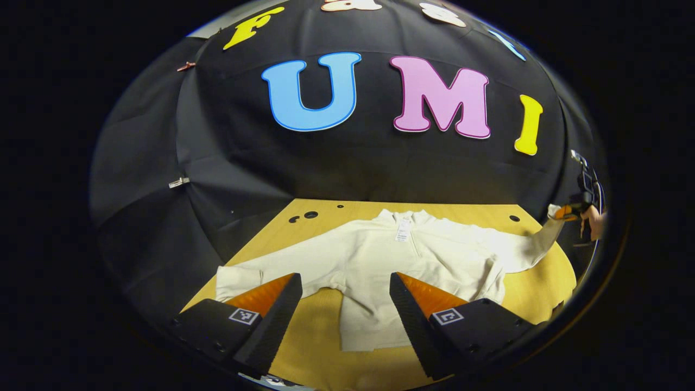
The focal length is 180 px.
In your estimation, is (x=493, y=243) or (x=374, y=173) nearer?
(x=493, y=243)

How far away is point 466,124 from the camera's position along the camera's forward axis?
39.7cm

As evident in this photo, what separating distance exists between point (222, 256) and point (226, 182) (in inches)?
15.26

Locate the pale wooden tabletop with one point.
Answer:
(320,347)

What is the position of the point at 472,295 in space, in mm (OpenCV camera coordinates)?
(245, 214, 221)

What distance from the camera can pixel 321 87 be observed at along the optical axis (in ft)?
1.379

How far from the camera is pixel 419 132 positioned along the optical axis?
1.511ft

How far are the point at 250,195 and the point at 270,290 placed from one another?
69.5 centimetres

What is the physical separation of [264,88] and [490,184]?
3.017ft

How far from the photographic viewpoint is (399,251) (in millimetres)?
405

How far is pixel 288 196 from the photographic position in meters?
0.734

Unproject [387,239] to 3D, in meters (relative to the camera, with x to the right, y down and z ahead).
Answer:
(0.112, 0.124, 0.456)

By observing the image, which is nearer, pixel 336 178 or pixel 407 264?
pixel 407 264

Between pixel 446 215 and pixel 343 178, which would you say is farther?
pixel 343 178

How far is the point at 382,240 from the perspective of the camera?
45.6cm

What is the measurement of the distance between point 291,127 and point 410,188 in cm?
47.7

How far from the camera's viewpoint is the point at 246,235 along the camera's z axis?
0.711 m

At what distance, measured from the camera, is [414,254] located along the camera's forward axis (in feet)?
1.261
